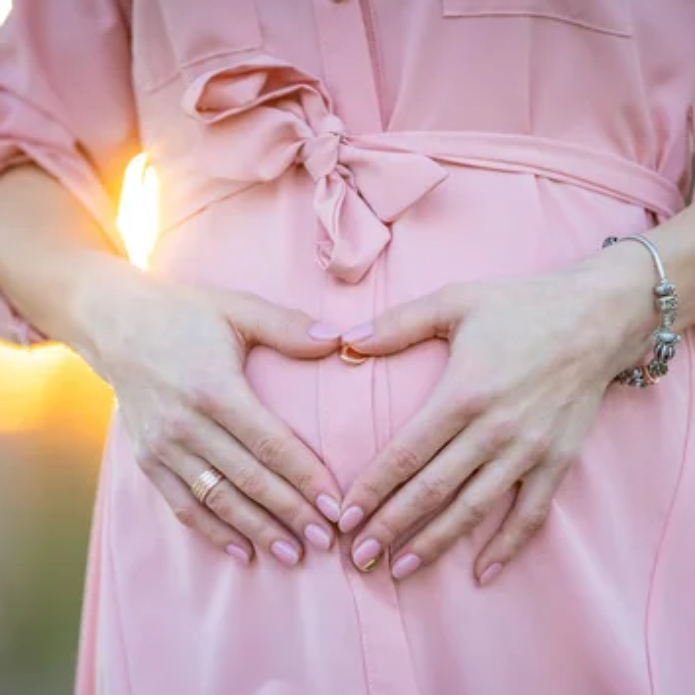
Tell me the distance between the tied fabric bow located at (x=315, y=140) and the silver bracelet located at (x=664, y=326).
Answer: about 18.2 cm
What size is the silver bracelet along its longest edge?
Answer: about 6.4 cm
